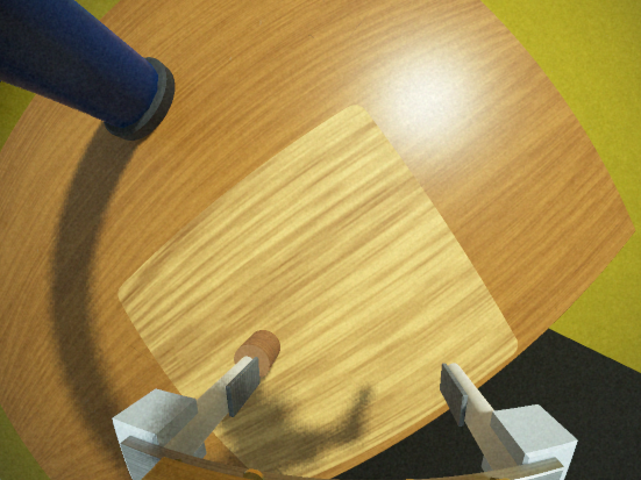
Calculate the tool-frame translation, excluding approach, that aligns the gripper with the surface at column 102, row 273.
28 cm left / 3 cm up
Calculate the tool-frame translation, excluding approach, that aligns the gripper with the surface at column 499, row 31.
15 cm right / 29 cm up
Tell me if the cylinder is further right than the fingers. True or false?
False
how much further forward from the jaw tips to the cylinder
8 cm
